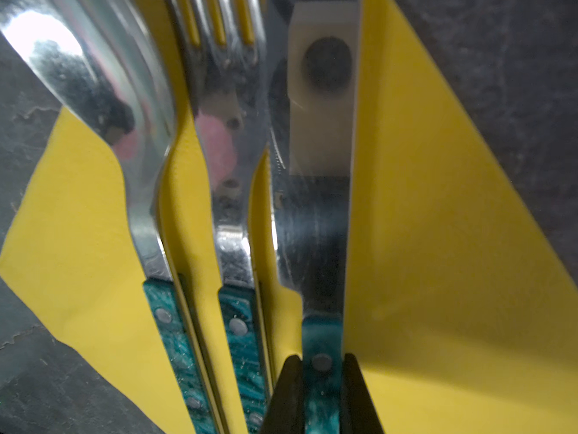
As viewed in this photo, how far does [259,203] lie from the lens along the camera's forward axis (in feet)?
0.263

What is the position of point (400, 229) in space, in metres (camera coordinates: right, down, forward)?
(0.030, 0.003, 0.073)

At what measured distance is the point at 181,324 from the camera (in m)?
0.106

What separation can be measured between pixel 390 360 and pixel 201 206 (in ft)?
0.250

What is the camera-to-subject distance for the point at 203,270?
10.4 centimetres

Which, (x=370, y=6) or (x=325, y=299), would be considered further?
(x=325, y=299)

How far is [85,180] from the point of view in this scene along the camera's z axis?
0.109 metres

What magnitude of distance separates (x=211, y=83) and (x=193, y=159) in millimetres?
22

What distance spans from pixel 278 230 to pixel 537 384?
0.086 meters

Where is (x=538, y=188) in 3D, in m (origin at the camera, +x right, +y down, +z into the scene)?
(0.056, -0.006, 0.058)

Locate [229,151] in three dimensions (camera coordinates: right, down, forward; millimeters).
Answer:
(-15, -16, 76)

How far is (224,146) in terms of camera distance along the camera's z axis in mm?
76

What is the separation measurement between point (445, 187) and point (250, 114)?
0.049m

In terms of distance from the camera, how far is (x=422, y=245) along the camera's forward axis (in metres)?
0.073

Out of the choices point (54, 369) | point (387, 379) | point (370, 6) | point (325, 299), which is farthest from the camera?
point (54, 369)

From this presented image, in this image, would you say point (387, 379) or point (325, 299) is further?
point (387, 379)

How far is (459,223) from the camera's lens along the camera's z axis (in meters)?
0.067

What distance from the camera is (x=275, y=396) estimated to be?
7.7 cm

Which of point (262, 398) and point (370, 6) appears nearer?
point (370, 6)

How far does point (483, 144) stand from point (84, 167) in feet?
0.395

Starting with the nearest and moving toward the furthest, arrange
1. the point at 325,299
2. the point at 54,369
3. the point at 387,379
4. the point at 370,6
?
the point at 370,6 → the point at 325,299 → the point at 387,379 → the point at 54,369

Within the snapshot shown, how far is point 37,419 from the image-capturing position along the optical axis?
24.0 cm

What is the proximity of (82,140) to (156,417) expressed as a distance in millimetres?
141
